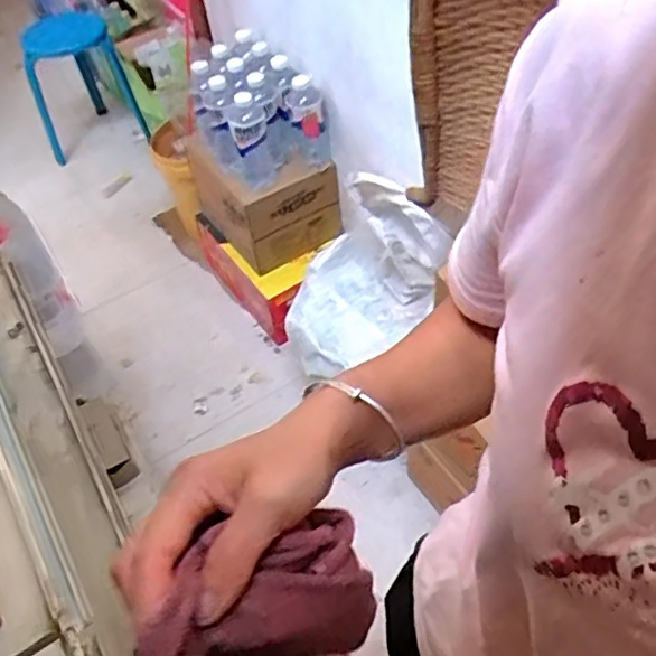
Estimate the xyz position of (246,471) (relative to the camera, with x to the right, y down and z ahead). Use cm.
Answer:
(-3.9, 6.9, 31.5)

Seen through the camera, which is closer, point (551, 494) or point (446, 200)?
point (551, 494)

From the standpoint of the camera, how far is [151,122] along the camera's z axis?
2.25 meters

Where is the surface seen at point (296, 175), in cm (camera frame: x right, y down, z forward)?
(-8.0, -38.5, 165.0)

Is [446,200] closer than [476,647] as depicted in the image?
No

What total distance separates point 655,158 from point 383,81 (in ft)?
4.11

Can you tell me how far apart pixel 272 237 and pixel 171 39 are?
94.5 centimetres

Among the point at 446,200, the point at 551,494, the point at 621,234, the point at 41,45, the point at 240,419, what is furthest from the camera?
the point at 41,45

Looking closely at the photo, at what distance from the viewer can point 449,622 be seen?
1.484 feet

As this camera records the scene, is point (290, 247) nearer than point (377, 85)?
No

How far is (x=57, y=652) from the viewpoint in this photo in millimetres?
386

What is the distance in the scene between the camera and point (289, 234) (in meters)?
1.73

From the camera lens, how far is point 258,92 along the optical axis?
1.53m

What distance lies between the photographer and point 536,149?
27.8 cm

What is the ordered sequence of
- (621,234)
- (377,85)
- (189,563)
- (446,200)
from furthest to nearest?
(377,85), (446,200), (189,563), (621,234)

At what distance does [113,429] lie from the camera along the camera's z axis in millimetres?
1647

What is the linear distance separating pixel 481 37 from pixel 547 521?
798 mm

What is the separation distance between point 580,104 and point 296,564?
23.6 centimetres

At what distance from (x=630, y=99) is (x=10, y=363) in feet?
3.24

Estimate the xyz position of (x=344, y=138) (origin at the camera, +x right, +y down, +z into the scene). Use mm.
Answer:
(36, -419, 1447)

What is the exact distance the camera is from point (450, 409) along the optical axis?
1.352 feet

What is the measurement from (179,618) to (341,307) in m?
1.33

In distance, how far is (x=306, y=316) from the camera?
1551 mm
